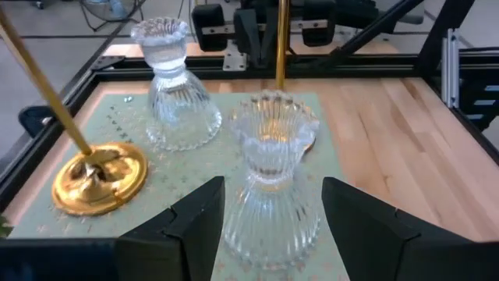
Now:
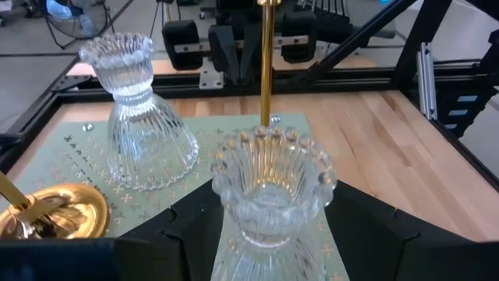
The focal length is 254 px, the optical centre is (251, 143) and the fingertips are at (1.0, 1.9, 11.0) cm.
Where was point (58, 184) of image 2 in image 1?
[107, 143]
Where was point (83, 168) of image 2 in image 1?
[125, 131]
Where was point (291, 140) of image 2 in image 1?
[288, 101]
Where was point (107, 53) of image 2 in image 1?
[151, 33]
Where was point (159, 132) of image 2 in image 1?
[190, 103]
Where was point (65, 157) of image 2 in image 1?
[110, 122]
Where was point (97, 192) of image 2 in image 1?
[139, 150]
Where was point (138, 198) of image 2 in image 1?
[170, 157]
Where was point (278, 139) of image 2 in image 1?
[279, 100]
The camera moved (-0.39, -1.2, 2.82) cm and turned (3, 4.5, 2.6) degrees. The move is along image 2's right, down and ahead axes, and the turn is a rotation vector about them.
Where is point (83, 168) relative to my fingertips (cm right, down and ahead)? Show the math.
In image 1: (125, 131)
Lens distortion: small
With the camera's turn undone = (125, 131) rotated by (-3, -4.5, -2.6) degrees = (99, 151)
Shift in y = 151 − 168 = -17 px
Pixels from centre = 151 − 143 = 8 px
Depth = (focal length × move down − pixels from centre × move ahead) / shift = (254 × (-1.2) − 8 × 2.82) / (-17) = (-304.8 − 22.56) / (-17) = -327.36 / (-17) = 19.3 cm
Right of the camera ≈ -13.0 cm
Down from the camera ≈ 1.9 cm
From the fingertips = (right, down, depth) − fingertips = (-13.0, 1.9, 19.3) − (1.0, 1.9, 11.0) = (-14.0, 0.0, 8.3) cm
Between the fingers? no
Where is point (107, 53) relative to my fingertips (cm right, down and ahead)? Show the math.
In image 1: (151, 33)
Lens distortion: small
With the camera's turn undone = (151, 33) rotated by (-3, -4.5, -2.6) degrees = (125, 50)
Shift in x = 125 − 107 = 18 px
Pixels from centre = 125 − 251 = -126 px
Depth = (focal length × move right − pixels from centre × move ahead) / shift = (254 × (-0.39) − (-126) × 2.82) / 18 = (-99.06 − (-355.32)) / 18 = 256.26 / 18 = 14.2 cm
Right of the camera ≈ -8.2 cm
Down from the camera ≈ -5.1 cm
From the fingertips = (right, down, depth) − fingertips = (-8.2, -5.1, 14.2) − (1.0, 1.9, 11.0) = (-9.2, -7.0, 3.2) cm
Between the fingers? no
